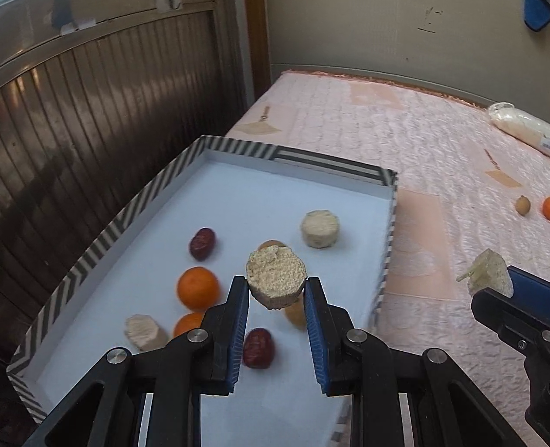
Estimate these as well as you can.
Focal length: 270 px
Prompt: What's the distance from my viewpoint to the striped tray at 235,149?
A. 190 mm B. 460 mm C. 716 mm D. 295 mm
Response: D

Prompt: How far back from the spot at 371,308 is the spot at 311,249 along the optical axis?
A. 10 mm B. 22 mm C. 49 mm D. 107 mm
Response: C

Prompt: I need to know: is the red date at 203,243 nearer the camera than the spot at 274,54 is?
A. Yes B. No
Response: A

Prompt: How far does the spot at 325,108 lie from the point of view of this shot?
A. 175 mm B. 429 mm C. 274 mm
Response: B

Prompt: Of the spot at 141,52 and the spot at 462,266, which lies nearer to the camera?
A. the spot at 141,52 B. the spot at 462,266
Response: B

